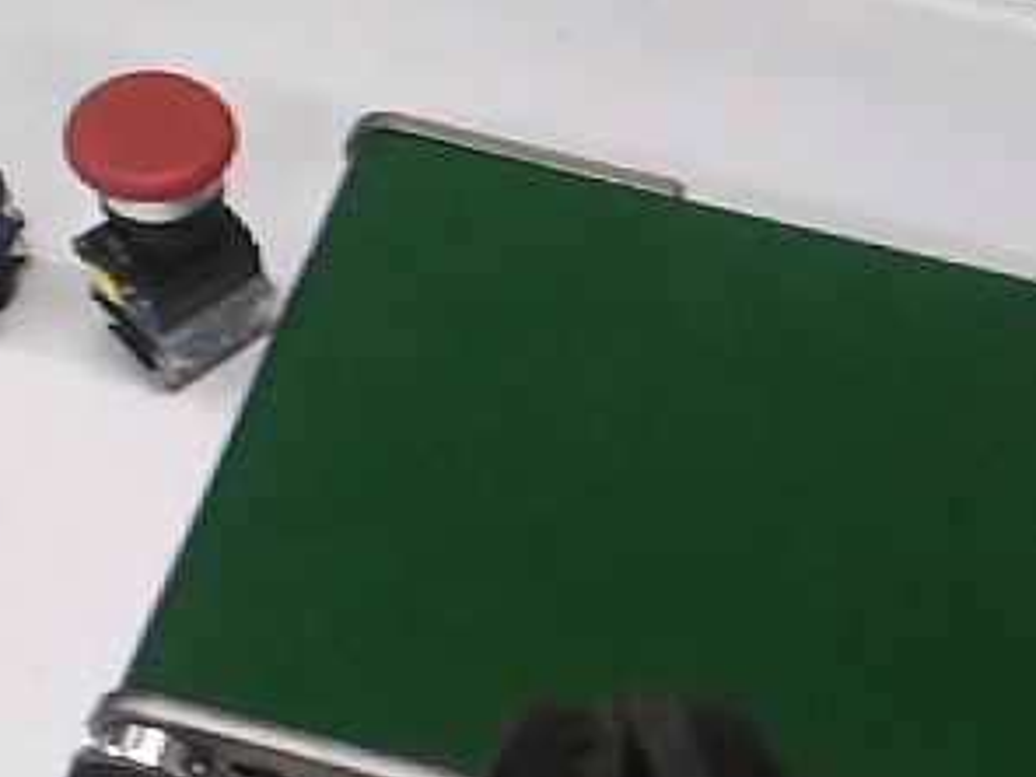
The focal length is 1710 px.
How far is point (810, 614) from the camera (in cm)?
33.6
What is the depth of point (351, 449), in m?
0.349
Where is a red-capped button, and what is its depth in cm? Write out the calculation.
Location: (148, 131)
Edges: (64, 136), (236, 136)
Size in the image = 236 − 64 = 172 px
Actual size ≈ 3.7 cm
Distance = focal length × actual size / size in the image = 1710 × 3.7 / 172 = 36.8 cm
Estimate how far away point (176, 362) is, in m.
0.428
